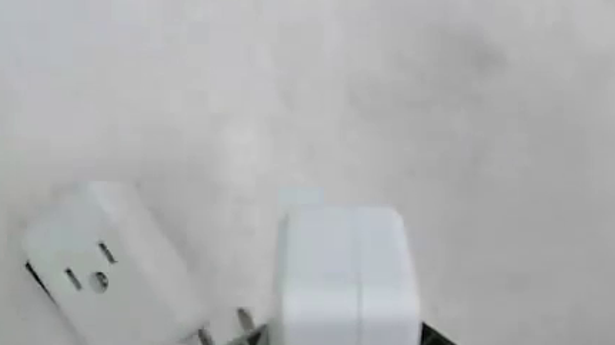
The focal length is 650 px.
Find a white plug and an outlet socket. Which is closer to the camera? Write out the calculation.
White plug: pixel (347, 298), depth ≈ 10.4 cm
Outlet socket: pixel (94, 270), depth ≈ 16.9 cm
Depths: 10.4 < 16.9
Closer to the camera: white plug
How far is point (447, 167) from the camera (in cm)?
16.5
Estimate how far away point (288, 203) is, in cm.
16.9
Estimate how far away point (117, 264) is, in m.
0.17
